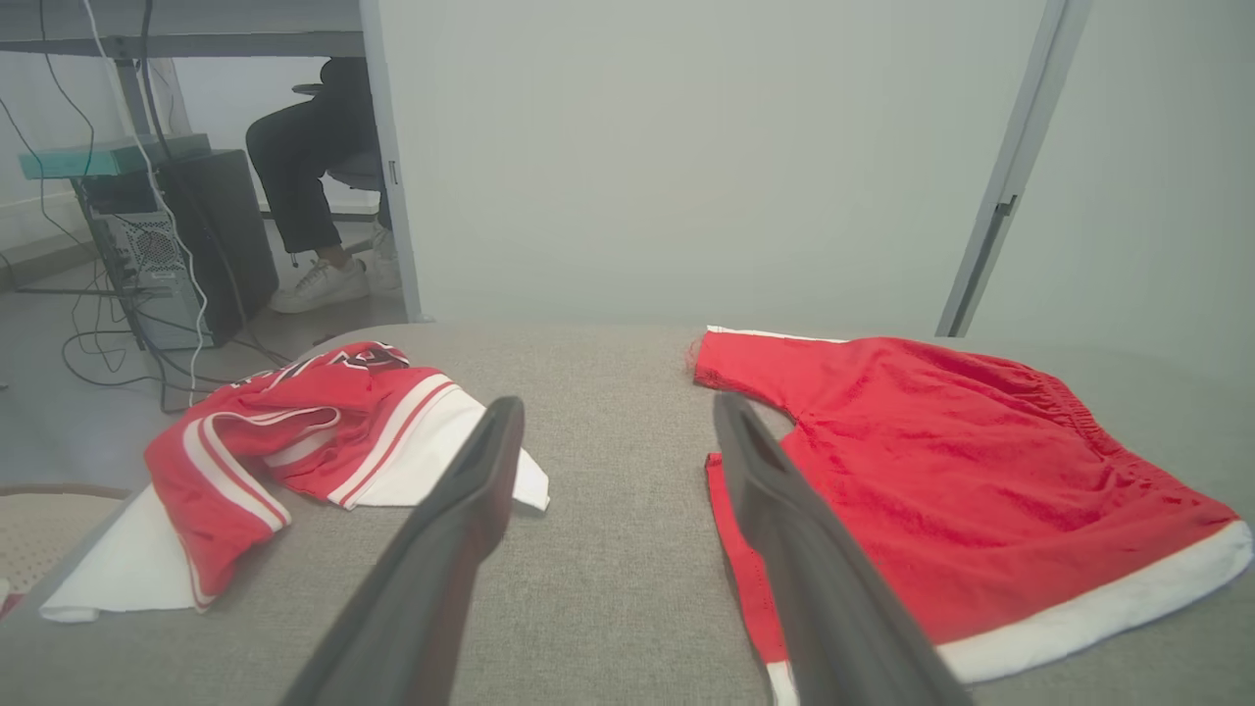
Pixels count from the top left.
width of the computer tower?
17in
Given the garment located at (1039, 542) and the computer tower, return the one closer to the camera.
The garment
